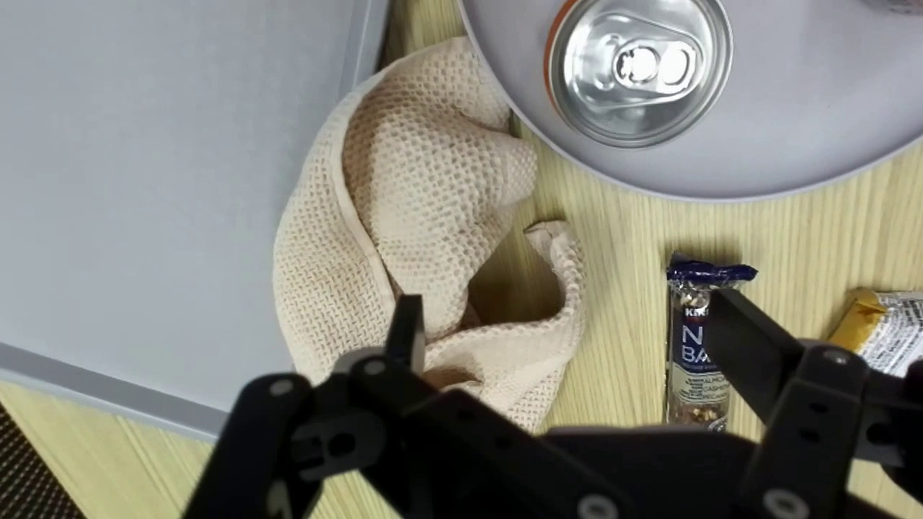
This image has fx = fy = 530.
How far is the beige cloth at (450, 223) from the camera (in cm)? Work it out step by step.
Physical size ~ 14.6 cm
Edge pixels: (295, 190), (579, 251)
Size in pixels = sqrt((579 - 295)**2 + (251 - 190)**2) = 290 px
Distance = focal length * physical size / size in pixels = 530 * 14.6 / 290 = 26.7 cm
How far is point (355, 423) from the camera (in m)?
0.103
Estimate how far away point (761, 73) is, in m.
0.252
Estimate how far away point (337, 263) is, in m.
0.299
